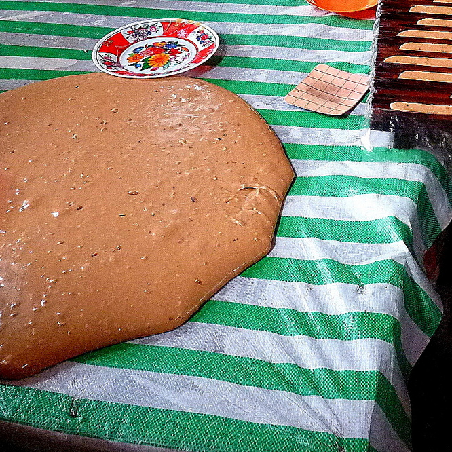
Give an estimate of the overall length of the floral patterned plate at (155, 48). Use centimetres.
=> 17.8 cm
